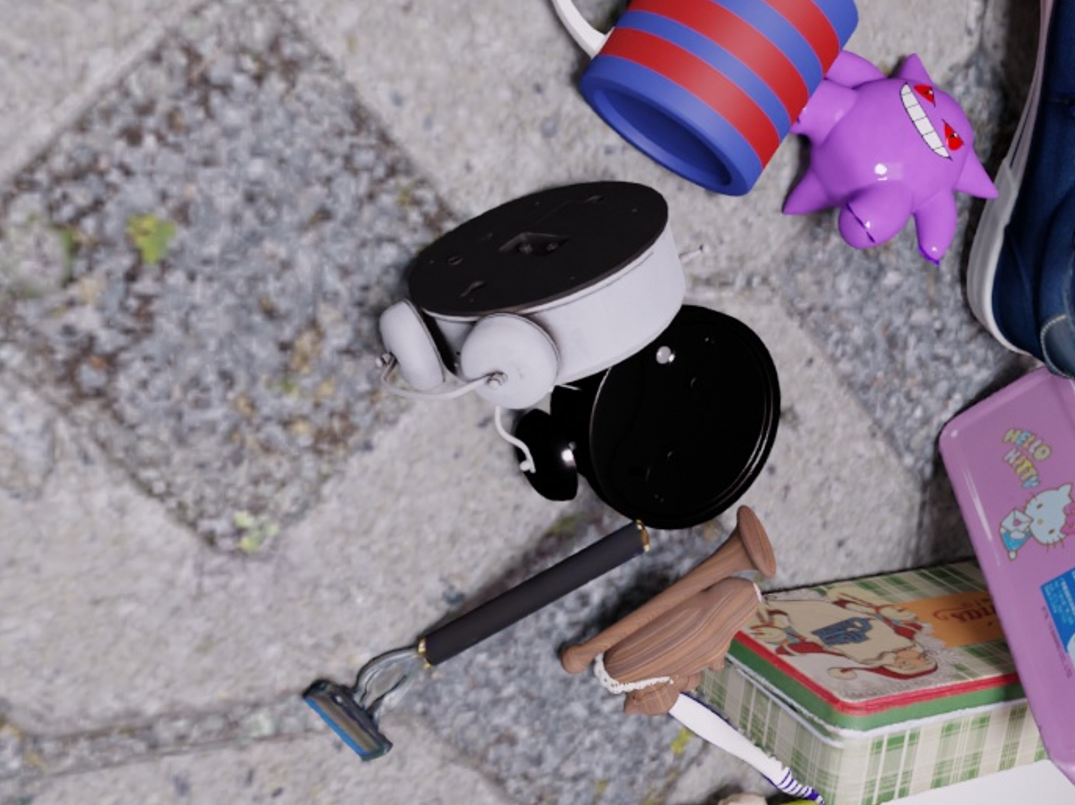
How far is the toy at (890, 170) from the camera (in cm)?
59.5
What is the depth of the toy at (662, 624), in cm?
59.2
